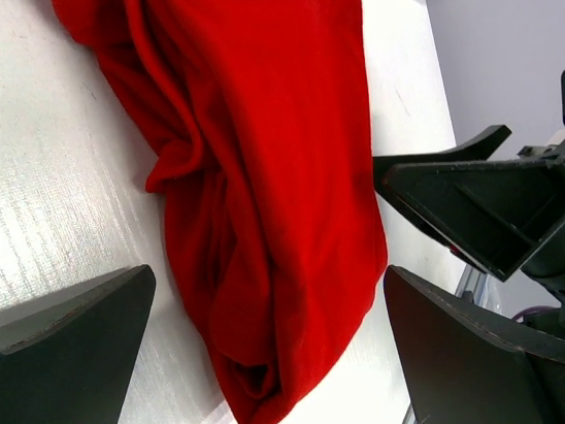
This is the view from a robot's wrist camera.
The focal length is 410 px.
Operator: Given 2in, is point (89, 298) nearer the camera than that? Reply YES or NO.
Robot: NO
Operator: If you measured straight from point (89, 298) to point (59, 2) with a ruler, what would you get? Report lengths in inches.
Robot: approximately 3.8in
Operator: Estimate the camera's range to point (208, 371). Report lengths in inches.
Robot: approximately 6.6in
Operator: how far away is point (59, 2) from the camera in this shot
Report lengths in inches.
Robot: approximately 5.1in
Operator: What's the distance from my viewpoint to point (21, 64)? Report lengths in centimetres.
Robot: approximately 12.4cm
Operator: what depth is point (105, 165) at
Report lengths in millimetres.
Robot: approximately 143mm
